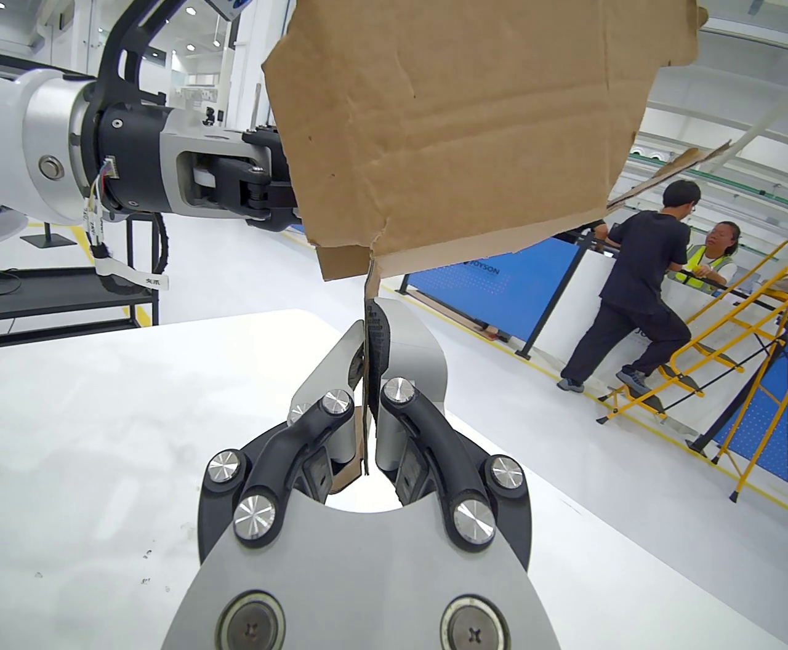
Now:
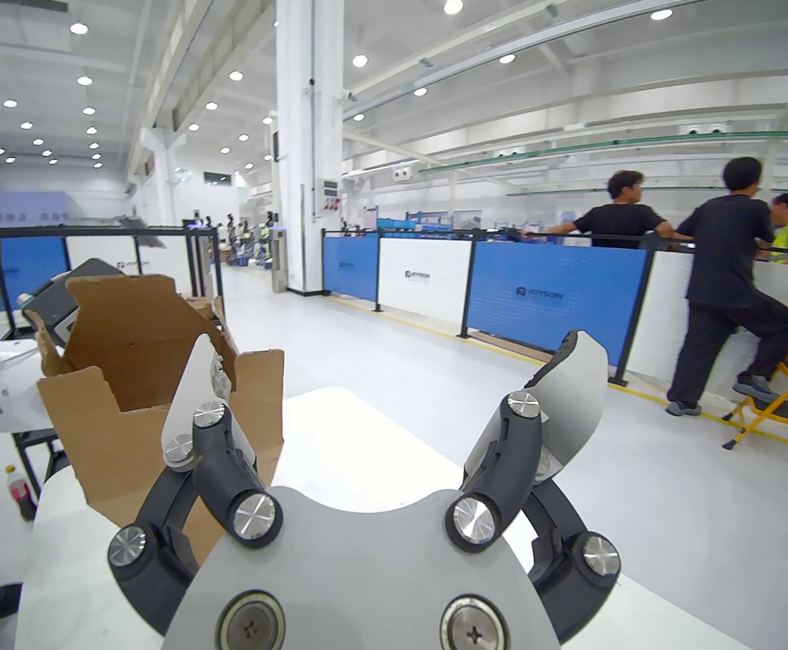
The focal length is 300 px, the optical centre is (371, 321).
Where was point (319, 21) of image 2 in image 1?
out of view
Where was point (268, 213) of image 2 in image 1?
[208, 110]
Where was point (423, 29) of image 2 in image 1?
out of view
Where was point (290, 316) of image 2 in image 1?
[219, 236]
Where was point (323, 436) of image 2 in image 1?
[295, 354]
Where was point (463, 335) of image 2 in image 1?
[401, 291]
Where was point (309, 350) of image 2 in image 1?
[240, 277]
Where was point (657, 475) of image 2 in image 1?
[546, 433]
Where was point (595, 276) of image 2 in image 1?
[531, 261]
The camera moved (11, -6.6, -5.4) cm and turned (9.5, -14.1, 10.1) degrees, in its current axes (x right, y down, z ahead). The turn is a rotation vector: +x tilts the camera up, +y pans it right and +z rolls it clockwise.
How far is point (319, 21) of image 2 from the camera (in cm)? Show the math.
Match in image 1: out of view, so can't triangulate
Depth by eye ≈ 325.9 cm
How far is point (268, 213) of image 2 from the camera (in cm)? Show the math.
Match in image 1: (208, 110)
Lens distortion: too large to triangulate
Depth by eye ≈ 519.0 cm
